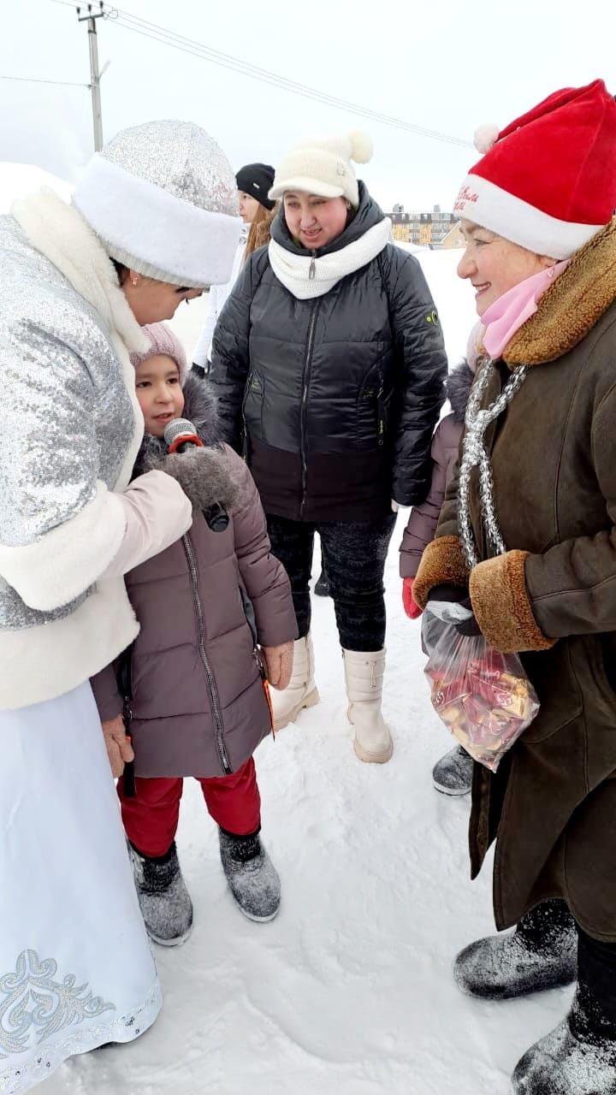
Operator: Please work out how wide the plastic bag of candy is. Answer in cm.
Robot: 16
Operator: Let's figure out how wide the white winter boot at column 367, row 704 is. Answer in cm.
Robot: 9
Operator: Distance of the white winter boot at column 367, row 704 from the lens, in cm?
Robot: 240
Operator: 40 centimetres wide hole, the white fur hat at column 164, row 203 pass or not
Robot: yes
